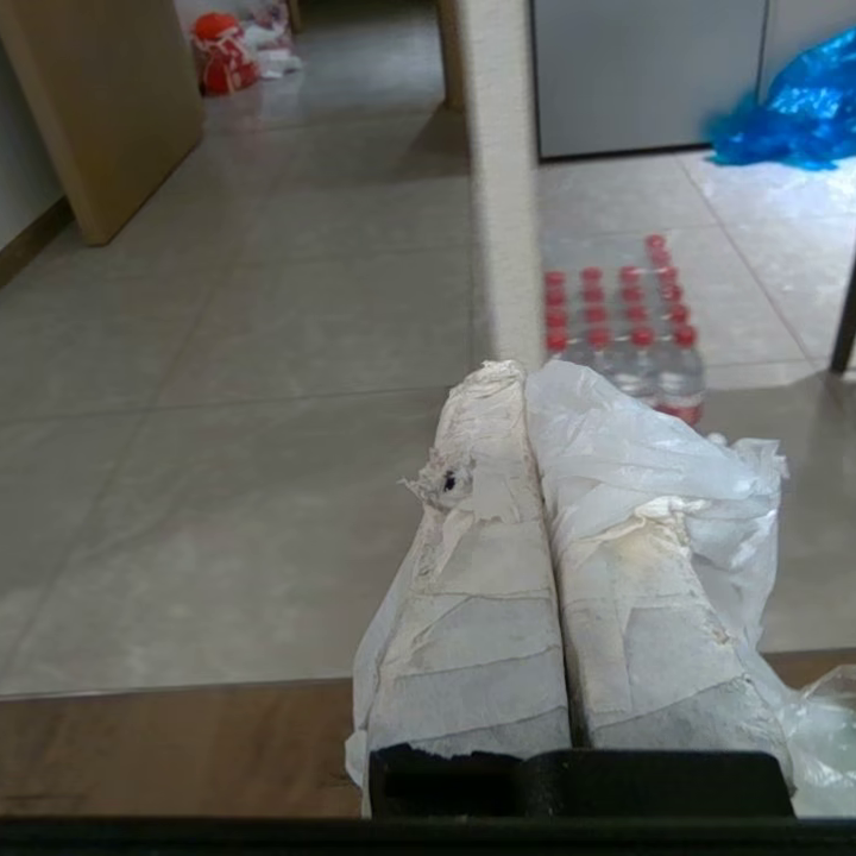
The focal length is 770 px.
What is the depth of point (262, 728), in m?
0.89
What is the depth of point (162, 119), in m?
2.55
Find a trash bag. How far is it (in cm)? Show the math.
Position in the image: (813, 126)
Endpoints: (786, 65), (834, 161)
Size in pixels = √((834 − 786)² + (161 − 65)²) = 107 px
Real size ≈ 30.7 cm
Distance = focal length × real size / size in pixels = 770 × 30.7 / 107 = 220.9 cm
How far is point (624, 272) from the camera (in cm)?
125.7
